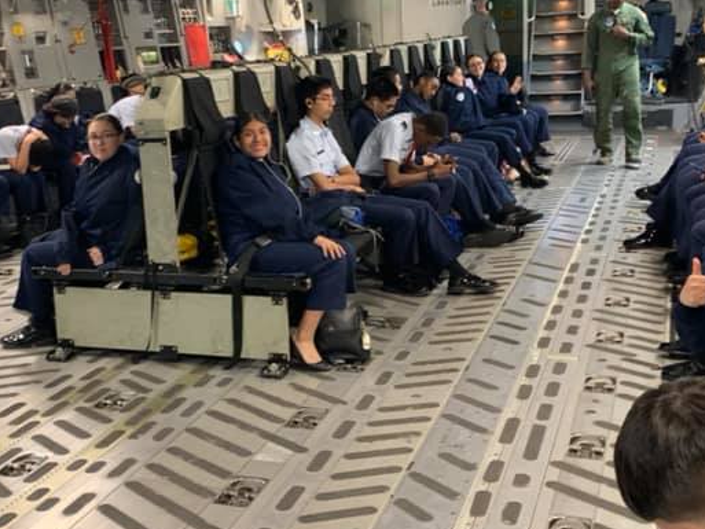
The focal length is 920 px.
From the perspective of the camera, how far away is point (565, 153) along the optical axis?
1230 centimetres

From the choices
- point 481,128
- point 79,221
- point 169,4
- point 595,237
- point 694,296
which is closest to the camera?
point 694,296

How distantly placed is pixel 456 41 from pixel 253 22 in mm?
3776

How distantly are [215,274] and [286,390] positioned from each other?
0.79 metres

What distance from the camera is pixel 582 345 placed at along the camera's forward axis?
534 cm

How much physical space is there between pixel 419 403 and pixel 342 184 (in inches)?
78.0

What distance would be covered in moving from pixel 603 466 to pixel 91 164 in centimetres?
331

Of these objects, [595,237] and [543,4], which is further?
[543,4]

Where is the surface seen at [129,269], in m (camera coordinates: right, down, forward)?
(-1.27, 0.03, 5.20)

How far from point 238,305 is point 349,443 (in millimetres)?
1210

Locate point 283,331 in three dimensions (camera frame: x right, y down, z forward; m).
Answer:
(-0.38, 0.36, 5.03)

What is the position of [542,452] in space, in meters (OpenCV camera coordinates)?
(0.80, 0.80, 4.07)

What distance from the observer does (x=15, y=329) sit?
587 centimetres

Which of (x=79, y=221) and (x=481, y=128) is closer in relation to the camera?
(x=79, y=221)

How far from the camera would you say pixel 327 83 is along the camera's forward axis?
6.01 m

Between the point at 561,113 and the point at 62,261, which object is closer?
the point at 62,261

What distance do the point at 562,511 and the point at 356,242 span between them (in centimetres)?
256

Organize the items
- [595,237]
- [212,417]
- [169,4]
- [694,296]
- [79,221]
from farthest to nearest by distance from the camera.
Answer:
[169,4] → [595,237] → [79,221] → [212,417] → [694,296]

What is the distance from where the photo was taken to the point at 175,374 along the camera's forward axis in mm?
5073

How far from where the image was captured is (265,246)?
16.8ft

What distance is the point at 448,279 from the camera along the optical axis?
659 cm

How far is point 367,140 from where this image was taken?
7.15m

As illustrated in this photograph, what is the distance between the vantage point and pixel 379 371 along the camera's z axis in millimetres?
5066
